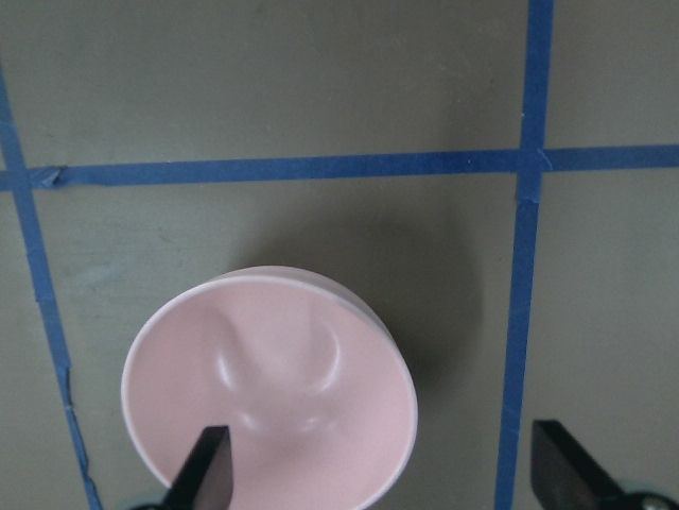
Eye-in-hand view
What three-part shift, in the hand's frame, reaches the bowl @ (272, 353), in centimetres? Digits only. Count left and down and forward as positive.
(4.7, -0.2, 8.2)
